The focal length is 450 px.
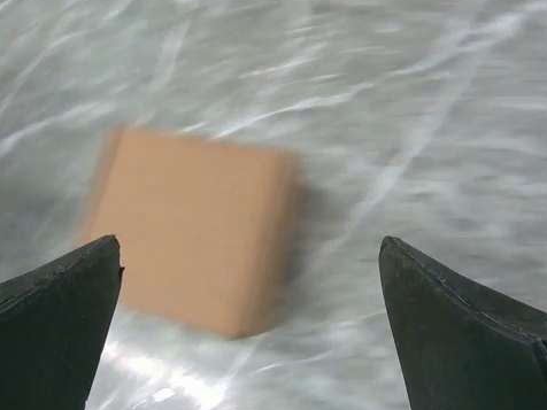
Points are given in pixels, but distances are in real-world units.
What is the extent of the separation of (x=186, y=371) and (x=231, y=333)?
82 mm

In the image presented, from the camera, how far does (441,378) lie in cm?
9.9

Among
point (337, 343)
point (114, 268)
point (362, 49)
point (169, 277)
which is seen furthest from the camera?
point (362, 49)

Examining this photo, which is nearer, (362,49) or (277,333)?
(277,333)

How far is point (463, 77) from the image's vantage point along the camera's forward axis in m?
0.296

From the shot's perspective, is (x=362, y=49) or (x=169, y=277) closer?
(x=169, y=277)

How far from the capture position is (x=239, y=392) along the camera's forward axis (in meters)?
0.281

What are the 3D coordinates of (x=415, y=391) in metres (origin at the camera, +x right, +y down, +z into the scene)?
(0.036, 0.047, 0.116)

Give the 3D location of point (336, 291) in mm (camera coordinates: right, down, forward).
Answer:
(39, 53, 283)

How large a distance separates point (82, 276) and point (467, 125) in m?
0.253

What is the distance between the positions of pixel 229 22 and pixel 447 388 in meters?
0.311

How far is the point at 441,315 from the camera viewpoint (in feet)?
0.322

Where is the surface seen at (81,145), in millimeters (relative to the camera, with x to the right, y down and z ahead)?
(-149, -46, 344)

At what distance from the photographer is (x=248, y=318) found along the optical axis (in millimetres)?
236

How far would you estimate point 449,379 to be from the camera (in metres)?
0.095

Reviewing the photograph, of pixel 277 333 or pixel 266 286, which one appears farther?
pixel 277 333

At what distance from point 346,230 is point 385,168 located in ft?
0.157

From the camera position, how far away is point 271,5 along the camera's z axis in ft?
1.105

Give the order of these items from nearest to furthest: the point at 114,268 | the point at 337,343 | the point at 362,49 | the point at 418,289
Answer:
the point at 418,289, the point at 114,268, the point at 337,343, the point at 362,49

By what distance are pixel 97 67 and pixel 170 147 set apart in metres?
0.148

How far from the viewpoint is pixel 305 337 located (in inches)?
11.05

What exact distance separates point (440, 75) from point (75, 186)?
0.273m

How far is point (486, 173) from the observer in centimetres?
28.0
